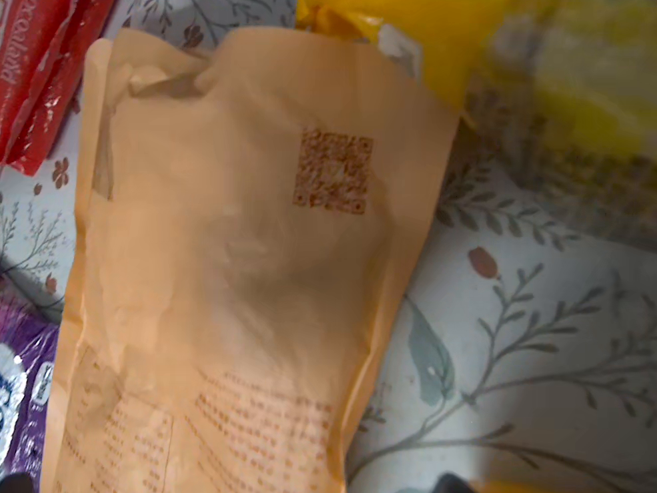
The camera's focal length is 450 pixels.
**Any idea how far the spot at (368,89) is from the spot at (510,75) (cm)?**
4.5

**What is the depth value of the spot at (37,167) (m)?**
0.219

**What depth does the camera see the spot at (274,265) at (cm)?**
13.0

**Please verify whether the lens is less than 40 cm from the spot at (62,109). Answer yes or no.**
Yes.

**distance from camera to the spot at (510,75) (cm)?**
9.0

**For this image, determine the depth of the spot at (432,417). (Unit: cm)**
15.7

